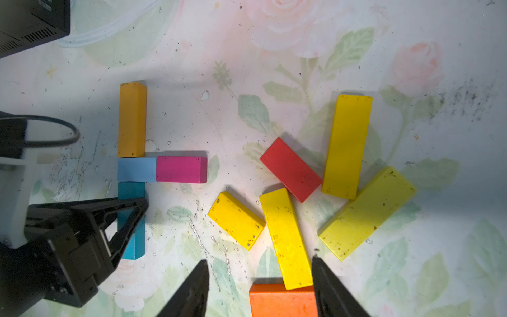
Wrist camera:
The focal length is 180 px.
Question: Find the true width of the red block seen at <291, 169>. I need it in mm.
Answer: about 29 mm

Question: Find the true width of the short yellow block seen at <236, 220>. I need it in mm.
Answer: about 33 mm

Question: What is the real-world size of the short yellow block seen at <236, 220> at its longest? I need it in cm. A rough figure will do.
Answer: about 6 cm

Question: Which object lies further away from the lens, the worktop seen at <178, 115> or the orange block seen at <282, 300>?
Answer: the worktop

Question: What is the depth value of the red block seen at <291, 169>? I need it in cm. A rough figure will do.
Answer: about 18 cm

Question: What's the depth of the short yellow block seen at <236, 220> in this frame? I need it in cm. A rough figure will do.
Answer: about 19 cm

